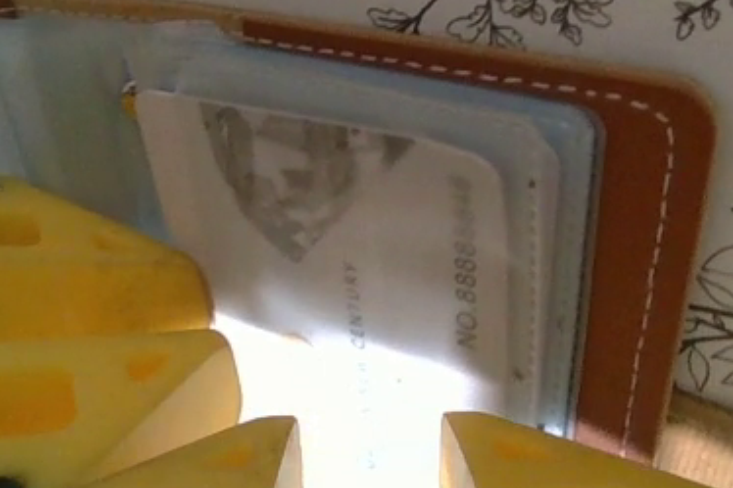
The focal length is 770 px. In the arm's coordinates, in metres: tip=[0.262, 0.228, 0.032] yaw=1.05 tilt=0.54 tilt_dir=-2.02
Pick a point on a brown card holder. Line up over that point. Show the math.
Brown card holder: at (659, 122)
Going straight down, the gripper lands at: (419, 382)
Offset right in the picture ≈ 0.024 m
Offset up in the picture ≈ 0.041 m
Picture right, in the arm's axes = (cos(yaw), sin(yaw)) = (cos(1.05), sin(1.05)) = (0.498, 0.867)
Picture up, in the arm's axes = (-sin(yaw), cos(yaw)) = (-0.867, 0.498)
Move = offset right * picture right + offset up * picture up = 0.024 * (0.498, 0.867) + 0.041 * (-0.867, 0.498) = (-0.024, 0.041) m
New position = tip + move = (0.262, 0.228) + (-0.024, 0.041) = (0.238, 0.269) m
Distance to move = sqrt((-0.024)^2 + 0.041^2) = 0.048 m
Already lined up (within 0.02 m)? 0.048 >= 0.02, so no
